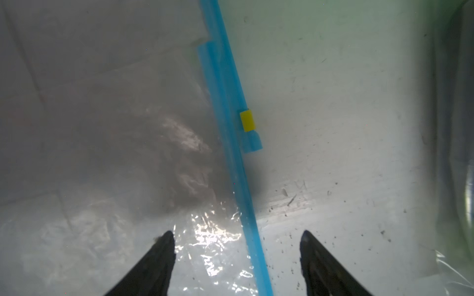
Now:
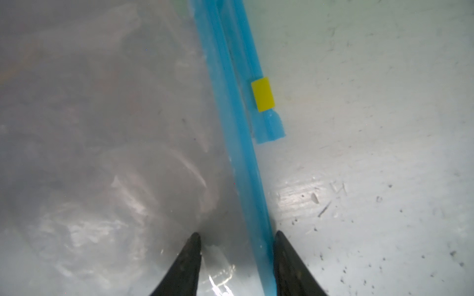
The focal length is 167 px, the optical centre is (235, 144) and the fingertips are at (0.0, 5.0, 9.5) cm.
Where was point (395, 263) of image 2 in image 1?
[343, 240]
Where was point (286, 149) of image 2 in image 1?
[264, 157]
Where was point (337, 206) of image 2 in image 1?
[300, 198]
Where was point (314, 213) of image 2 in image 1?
[284, 203]
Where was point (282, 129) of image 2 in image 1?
[260, 143]
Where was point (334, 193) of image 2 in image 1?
[298, 189]
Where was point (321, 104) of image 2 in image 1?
[286, 127]
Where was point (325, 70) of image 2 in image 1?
[289, 104]
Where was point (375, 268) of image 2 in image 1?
[329, 244]
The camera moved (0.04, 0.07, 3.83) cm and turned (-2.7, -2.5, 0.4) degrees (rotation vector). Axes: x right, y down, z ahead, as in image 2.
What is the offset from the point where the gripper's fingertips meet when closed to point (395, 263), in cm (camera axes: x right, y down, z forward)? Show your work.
In image 1: (343, 240)
Lens distortion: small
With the camera's turn undone = (343, 240) rotated by (2.7, 2.5, -0.4) degrees = (351, 232)
Disparity in x = 351 − 395 = -44 px
Pixels from centre = 351 − 235 = 116 px
Depth = (focal length × move right − pixels from centre × move ahead) / disparity = (167 × 0.04 − 116 × 3.83) / (-44) = (6.68 − 444.28) / (-44) = -437.6 / (-44) = 9.9 cm
Right of the camera ≈ 9.6 cm
Down from the camera ≈ 6.7 cm
Offset = (right, down, depth) − fingertips = (9.6, 6.7, 9.9) − (0.0, 5.0, 9.5) = (9.6, 1.7, 0.4) cm
Between the fingers? no
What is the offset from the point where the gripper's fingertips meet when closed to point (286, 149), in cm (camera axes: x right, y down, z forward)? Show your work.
In image 1: (264, 157)
Lens distortion: small, but non-square pixels can throw off triangulation
Depth by eye ≈ 8.8 cm
Right of the camera = (x − centre x) × depth / focal length = (286 − 235) × 8.8 / 167 = 2.7 cm
Down from the camera = (y − centre y) × depth / focal length = (149 − 144) × 8.8 / 167 = 0.3 cm
Offset = (right, down, depth) − fingertips = (2.7, 0.3, 8.8) − (0.0, 5.0, 9.5) = (2.7, -4.7, -0.7) cm
Between the fingers? no
